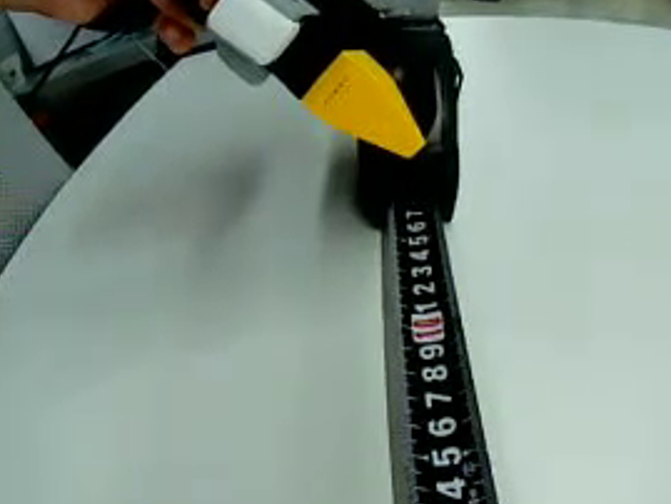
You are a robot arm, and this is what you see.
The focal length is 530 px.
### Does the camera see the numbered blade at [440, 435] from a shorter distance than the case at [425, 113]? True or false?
True.

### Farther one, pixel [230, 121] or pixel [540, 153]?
Pixel [230, 121].

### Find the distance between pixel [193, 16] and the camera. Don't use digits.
Nine inches.

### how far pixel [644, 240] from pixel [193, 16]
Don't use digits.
Nine inches.

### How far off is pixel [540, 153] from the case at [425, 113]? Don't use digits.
Four inches.

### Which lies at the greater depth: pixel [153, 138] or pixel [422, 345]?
Pixel [153, 138].

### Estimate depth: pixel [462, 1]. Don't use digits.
One hundred forty-eight inches.

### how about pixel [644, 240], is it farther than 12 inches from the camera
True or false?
False.

